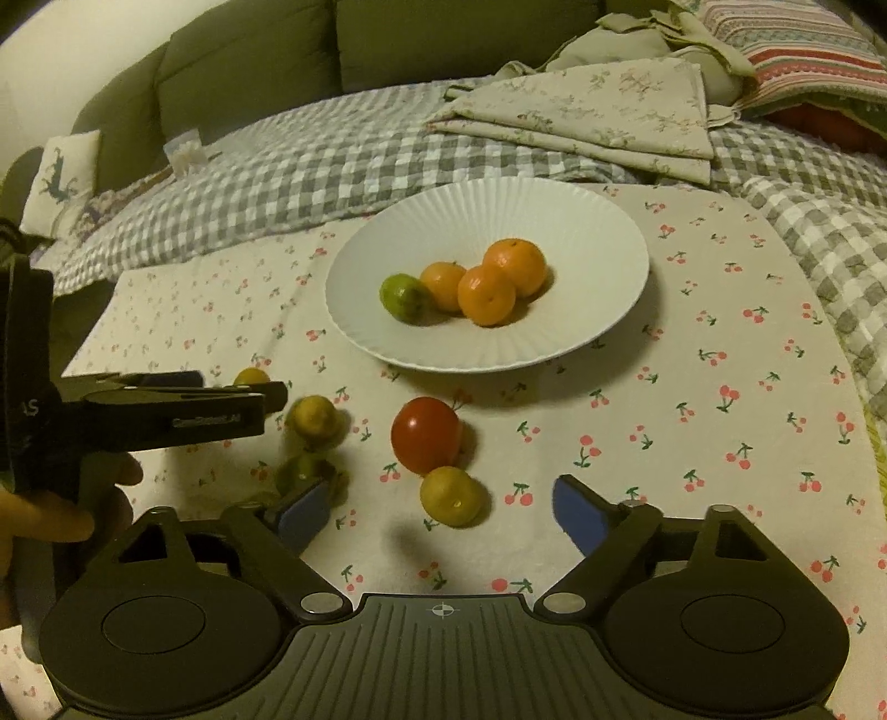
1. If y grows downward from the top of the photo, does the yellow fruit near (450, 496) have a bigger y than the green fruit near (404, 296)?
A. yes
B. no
A
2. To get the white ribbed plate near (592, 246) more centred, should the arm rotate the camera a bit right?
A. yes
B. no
A
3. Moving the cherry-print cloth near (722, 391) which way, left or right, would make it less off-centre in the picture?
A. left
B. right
A
